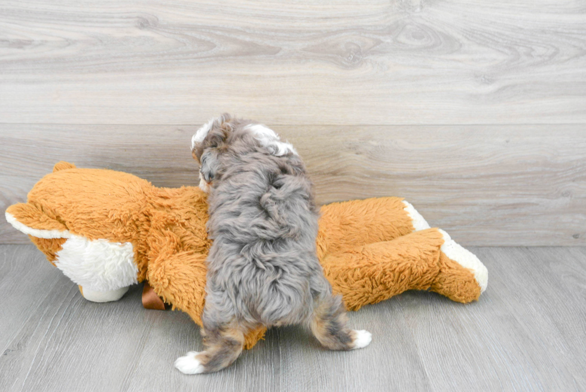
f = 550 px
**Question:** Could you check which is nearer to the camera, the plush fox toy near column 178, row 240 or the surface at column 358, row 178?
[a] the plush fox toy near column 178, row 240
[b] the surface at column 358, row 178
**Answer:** a

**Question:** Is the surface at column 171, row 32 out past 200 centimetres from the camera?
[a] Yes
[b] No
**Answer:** b

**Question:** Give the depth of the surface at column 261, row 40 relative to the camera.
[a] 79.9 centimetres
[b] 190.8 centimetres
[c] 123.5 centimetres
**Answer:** a

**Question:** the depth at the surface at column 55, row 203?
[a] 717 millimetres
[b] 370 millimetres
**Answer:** a

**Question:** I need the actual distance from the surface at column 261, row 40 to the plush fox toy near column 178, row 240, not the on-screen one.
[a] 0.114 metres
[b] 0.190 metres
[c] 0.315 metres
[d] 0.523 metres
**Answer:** c

